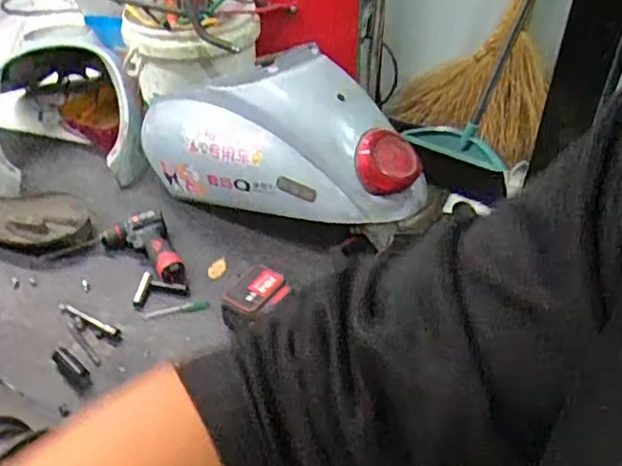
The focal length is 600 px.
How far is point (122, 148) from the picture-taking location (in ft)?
4.285

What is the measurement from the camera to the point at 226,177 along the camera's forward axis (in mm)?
1151

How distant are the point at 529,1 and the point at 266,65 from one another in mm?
1365

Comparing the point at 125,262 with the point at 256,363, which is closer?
the point at 256,363

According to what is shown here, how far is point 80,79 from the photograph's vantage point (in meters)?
1.633

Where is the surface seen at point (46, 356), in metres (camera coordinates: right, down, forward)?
(-0.443, 0.207, 1.005)

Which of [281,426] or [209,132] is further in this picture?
[209,132]

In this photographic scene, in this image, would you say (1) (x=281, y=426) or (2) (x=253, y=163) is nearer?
(1) (x=281, y=426)

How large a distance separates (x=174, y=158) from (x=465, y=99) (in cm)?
95.6

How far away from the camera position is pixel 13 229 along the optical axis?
4.029 ft

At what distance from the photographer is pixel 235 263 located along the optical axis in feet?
4.119

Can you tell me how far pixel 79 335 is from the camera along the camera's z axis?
1053mm

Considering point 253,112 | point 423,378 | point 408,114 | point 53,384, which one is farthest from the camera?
point 408,114

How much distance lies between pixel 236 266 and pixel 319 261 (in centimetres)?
18.3

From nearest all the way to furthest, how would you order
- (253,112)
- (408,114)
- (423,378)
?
1. (423,378)
2. (253,112)
3. (408,114)

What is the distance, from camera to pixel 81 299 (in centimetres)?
111.2

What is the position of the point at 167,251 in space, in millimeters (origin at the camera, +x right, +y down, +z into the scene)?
(-276, 35, 1151)

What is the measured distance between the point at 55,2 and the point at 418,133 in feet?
4.489

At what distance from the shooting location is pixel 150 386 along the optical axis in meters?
0.291

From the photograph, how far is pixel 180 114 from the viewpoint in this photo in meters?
1.160

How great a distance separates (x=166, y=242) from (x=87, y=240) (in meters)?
0.166

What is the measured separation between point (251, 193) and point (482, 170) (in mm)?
521

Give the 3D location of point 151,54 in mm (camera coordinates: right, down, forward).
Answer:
(-315, -351, 1185)
